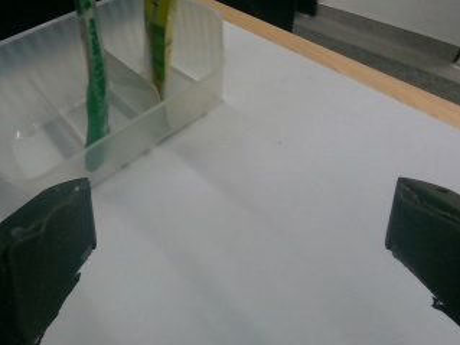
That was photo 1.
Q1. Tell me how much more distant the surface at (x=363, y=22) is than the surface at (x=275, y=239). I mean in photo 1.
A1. Along the viewing axis, the surface at (x=363, y=22) lies beyond the surface at (x=275, y=239) by 1346 mm.

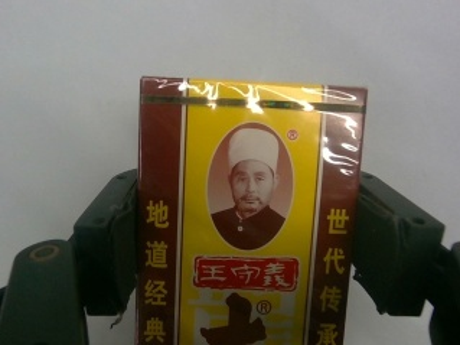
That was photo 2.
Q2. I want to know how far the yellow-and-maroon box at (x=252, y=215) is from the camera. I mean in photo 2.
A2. The yellow-and-maroon box at (x=252, y=215) has a depth from the camera of 80 mm.

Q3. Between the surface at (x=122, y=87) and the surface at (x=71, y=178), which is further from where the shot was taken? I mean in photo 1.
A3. Of the surface at (x=71, y=178) and the surface at (x=122, y=87), the one farther from the camera is the surface at (x=122, y=87).

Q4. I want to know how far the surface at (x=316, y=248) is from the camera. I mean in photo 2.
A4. The photo places the surface at (x=316, y=248) at a depth of 83 mm.

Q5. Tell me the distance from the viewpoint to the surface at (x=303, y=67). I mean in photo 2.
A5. Relative to the camera, the surface at (x=303, y=67) sits at a depth of 143 mm.

